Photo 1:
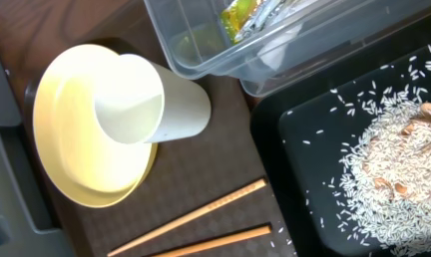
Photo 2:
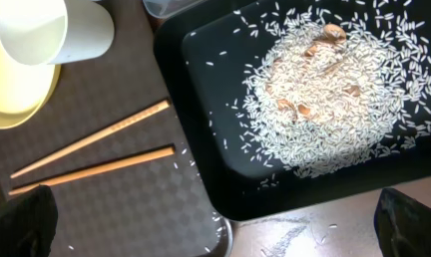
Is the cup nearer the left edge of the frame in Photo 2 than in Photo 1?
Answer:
yes
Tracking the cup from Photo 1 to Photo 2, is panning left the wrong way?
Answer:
no
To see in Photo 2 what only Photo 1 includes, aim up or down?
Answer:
up
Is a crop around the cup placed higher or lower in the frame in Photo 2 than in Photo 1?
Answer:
higher
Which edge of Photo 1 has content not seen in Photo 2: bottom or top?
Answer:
top
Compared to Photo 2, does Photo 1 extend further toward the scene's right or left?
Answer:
left
